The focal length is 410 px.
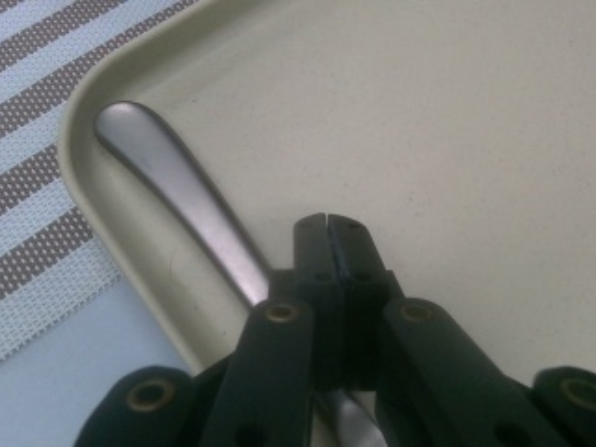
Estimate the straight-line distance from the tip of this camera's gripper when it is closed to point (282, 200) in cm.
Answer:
2.0

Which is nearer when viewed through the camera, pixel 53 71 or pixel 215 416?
pixel 215 416

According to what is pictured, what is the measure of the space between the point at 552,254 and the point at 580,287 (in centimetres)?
1.2

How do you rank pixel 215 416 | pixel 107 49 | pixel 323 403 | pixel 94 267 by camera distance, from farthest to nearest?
pixel 107 49 → pixel 94 267 → pixel 323 403 → pixel 215 416

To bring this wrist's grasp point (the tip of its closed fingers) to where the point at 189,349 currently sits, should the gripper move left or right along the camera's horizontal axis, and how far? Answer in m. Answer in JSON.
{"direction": "left", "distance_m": 0.033}

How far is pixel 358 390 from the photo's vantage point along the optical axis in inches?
3.08

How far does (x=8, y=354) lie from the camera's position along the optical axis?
0.11m

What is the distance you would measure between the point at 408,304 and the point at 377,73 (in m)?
0.09

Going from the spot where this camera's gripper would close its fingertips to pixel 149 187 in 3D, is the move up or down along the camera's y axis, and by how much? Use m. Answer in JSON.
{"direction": "up", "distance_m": 0.018}

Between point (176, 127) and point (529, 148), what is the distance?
0.11m

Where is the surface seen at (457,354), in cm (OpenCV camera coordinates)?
(2.4, 2.0, 6.1)

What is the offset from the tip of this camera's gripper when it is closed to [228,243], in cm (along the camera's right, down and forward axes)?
(-2.6, -0.2, 0.1)

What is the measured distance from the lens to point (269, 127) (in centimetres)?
12.7

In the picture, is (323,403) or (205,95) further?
(205,95)

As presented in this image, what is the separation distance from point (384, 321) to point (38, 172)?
11.2 cm

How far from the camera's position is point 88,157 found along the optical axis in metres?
0.12

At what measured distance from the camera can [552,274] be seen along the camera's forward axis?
0.12 meters

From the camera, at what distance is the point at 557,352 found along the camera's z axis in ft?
0.38

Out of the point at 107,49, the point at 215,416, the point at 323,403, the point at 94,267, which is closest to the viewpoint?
the point at 215,416

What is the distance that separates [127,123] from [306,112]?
0.06 m

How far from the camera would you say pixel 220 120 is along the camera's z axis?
12.6cm

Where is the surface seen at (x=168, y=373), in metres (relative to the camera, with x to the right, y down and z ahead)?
(-0.019, 0.022, 0.059)

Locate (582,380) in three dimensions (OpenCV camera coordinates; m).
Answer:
(0.041, 0.023, 0.059)

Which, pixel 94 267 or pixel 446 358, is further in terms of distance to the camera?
pixel 94 267

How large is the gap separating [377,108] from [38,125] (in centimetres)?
10.8

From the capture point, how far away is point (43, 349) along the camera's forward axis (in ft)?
0.35

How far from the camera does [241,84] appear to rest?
0.427 ft
